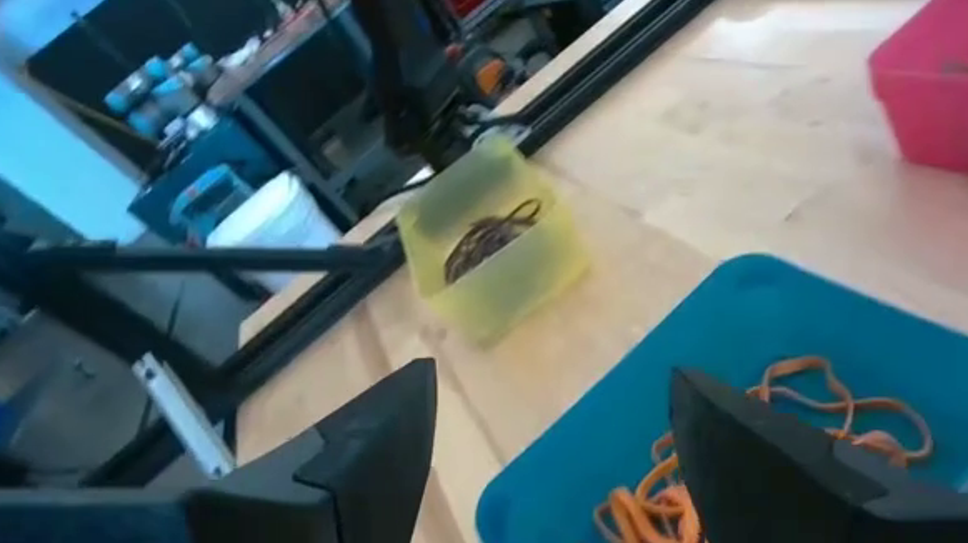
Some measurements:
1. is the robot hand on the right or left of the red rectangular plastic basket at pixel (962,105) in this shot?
left
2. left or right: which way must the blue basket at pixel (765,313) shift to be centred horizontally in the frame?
left
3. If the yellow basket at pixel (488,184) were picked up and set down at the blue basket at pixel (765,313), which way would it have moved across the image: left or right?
right
